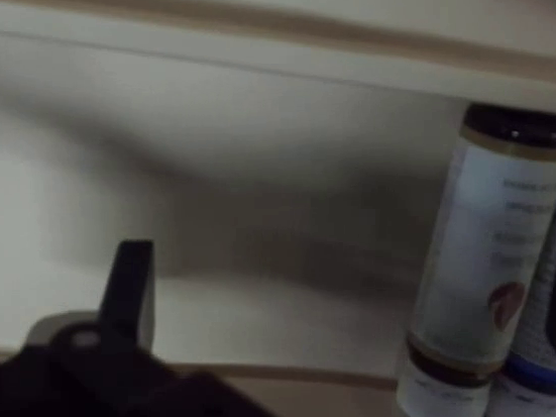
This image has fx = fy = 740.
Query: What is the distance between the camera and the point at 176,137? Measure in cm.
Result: 16.4 centimetres
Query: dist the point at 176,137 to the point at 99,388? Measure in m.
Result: 0.074 metres
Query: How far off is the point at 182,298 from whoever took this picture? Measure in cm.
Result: 18.0 centimetres
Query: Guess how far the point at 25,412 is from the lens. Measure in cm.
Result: 10.9 centimetres
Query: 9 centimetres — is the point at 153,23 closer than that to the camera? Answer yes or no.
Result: no
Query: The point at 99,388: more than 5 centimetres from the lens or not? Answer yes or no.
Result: yes
